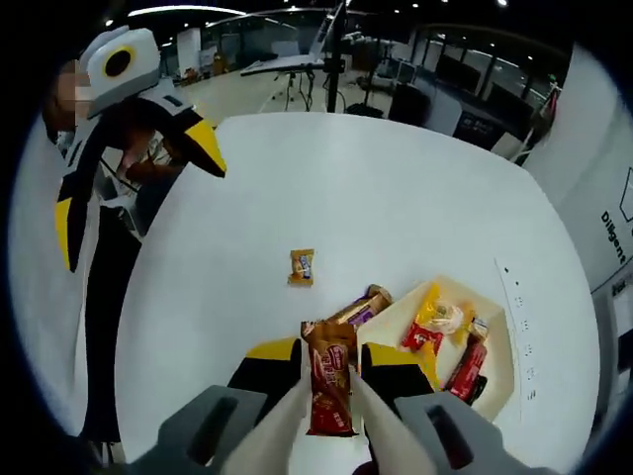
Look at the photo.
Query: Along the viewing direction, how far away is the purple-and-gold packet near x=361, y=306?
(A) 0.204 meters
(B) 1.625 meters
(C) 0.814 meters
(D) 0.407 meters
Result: A
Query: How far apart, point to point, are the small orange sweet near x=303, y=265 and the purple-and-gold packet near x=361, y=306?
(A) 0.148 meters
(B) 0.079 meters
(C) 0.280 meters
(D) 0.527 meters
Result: B
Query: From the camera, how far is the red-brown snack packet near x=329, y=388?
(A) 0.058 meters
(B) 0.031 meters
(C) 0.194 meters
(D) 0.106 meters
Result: D
